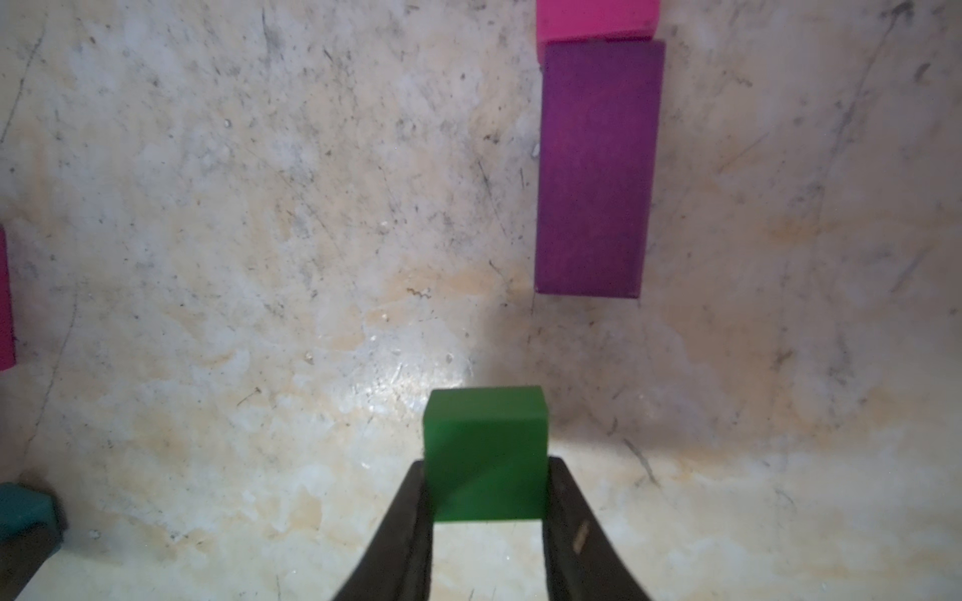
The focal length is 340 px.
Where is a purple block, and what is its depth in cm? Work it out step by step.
Location: (595, 167)
Edge pixels: (539, 164), (654, 170)
Size in the image = √((654 - 539)² + (170 - 164)²) = 115 px
Physical size ≈ 2.9 cm
Depth = focal length · physical size / size in the image = 340 · 2.9 / 115 = 8.6 cm
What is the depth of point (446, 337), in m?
0.120
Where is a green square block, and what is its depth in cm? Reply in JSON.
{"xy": [484, 447], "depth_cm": 8.4}
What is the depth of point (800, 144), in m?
0.094
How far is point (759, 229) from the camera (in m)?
0.099
